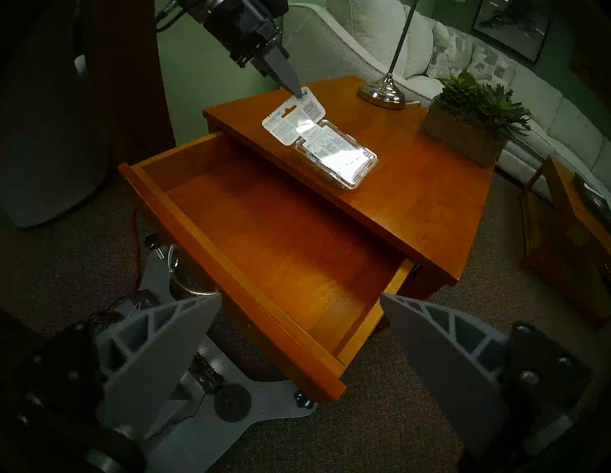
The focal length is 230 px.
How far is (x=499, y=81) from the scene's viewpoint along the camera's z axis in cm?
163.4

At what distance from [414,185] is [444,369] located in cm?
39.1

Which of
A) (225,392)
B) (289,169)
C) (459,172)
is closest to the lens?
(289,169)

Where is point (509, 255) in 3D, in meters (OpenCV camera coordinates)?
(1.204, 0.121, 1.172)

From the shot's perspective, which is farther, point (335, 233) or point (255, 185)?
point (255, 185)

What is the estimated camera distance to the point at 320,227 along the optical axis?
0.441 m

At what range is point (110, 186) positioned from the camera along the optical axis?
1074 mm

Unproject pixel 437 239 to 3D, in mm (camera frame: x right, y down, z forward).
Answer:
(197, 7, 324)

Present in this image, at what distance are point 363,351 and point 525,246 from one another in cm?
128.5

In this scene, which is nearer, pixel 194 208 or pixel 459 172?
pixel 194 208

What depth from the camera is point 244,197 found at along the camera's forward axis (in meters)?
0.461

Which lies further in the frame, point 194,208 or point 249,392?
point 249,392

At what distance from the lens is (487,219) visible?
1.340 m

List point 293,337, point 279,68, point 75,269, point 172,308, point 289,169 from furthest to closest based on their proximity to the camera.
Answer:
point 75,269, point 289,169, point 279,68, point 293,337, point 172,308

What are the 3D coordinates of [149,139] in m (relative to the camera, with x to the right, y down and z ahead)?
(-0.513, -0.323, 0.719)

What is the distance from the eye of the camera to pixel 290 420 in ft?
2.067

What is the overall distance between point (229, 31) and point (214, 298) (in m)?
0.331

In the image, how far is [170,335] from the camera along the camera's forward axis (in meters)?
0.070

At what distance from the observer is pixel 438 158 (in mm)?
484

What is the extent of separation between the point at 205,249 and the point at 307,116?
0.259 meters

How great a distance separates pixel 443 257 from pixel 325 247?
0.614 feet

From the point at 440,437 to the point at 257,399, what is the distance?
63.7 centimetres

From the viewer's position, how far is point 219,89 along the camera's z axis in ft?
2.759
